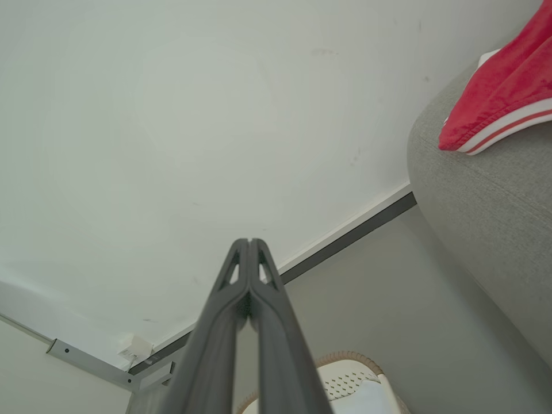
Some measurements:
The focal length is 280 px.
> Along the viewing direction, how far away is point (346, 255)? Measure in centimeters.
Approximately 77.7 centimeters.
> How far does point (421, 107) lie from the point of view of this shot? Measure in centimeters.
Approximately 61.7 centimeters.
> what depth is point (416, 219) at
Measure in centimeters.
Approximately 70.1 centimeters.
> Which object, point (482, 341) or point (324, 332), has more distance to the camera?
Point (324, 332).
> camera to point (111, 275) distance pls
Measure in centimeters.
Approximately 79.4 centimeters.
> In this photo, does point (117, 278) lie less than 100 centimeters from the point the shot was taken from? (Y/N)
Y.
